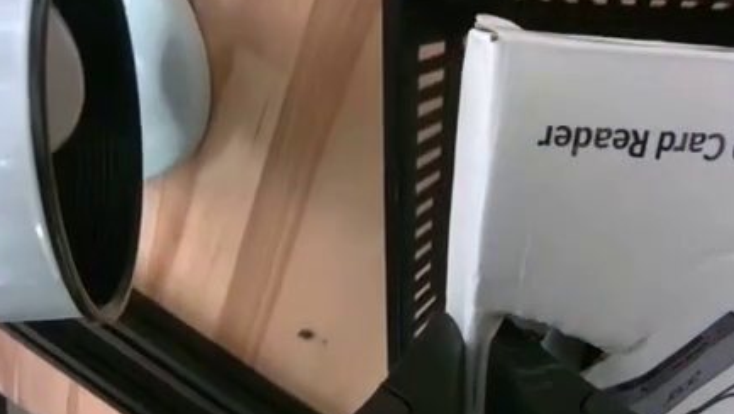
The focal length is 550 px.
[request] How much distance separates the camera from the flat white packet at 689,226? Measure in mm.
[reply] 93 millimetres.
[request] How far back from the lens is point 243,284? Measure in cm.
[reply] 28.4 centimetres.
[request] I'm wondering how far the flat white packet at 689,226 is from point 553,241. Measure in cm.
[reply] 2.5 centimetres.
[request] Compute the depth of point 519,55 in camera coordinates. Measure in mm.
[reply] 83 millimetres.
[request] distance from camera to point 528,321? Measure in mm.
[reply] 98 millimetres.
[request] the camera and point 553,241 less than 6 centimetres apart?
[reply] No.
